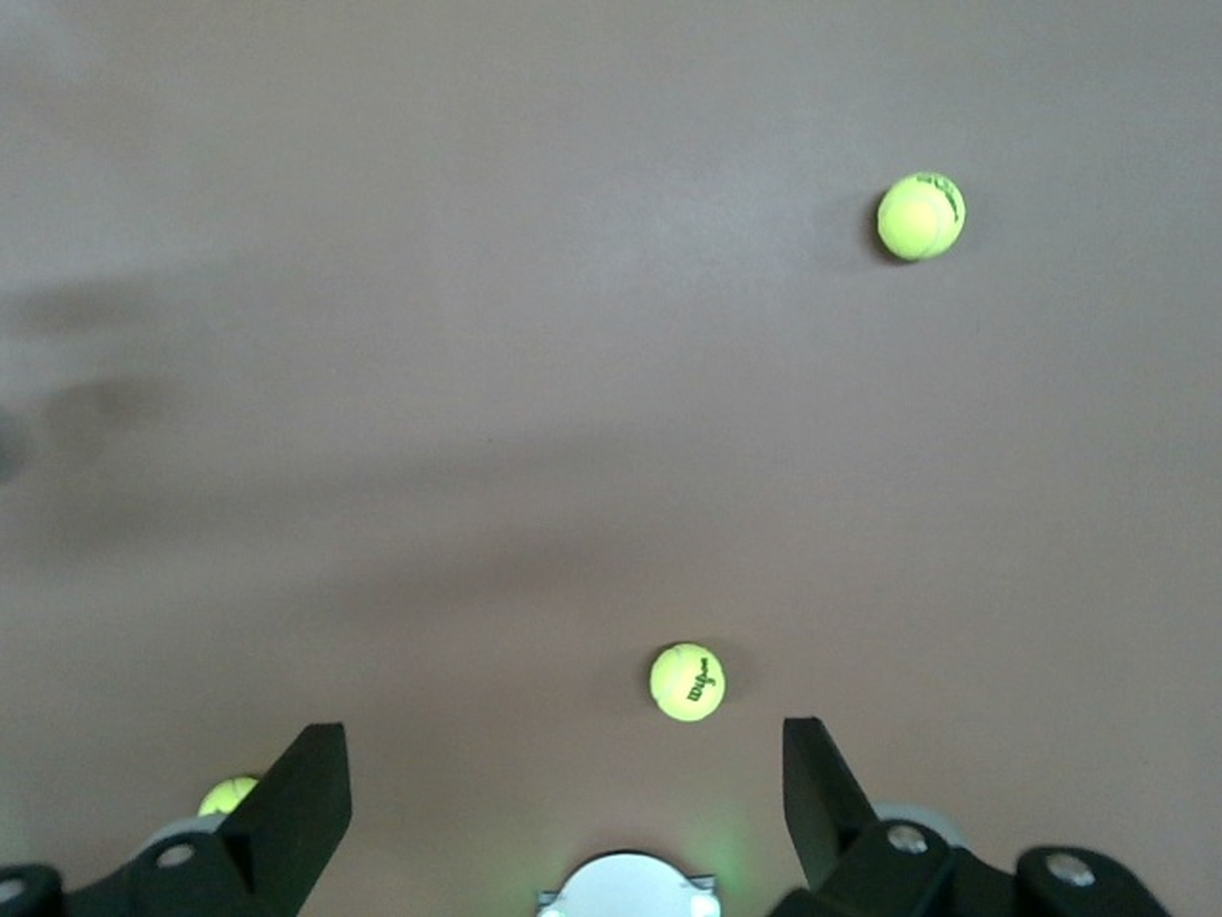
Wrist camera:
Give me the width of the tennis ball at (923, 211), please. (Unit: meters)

around 0.065 meters

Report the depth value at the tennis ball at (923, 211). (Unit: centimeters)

around 58.3 centimeters

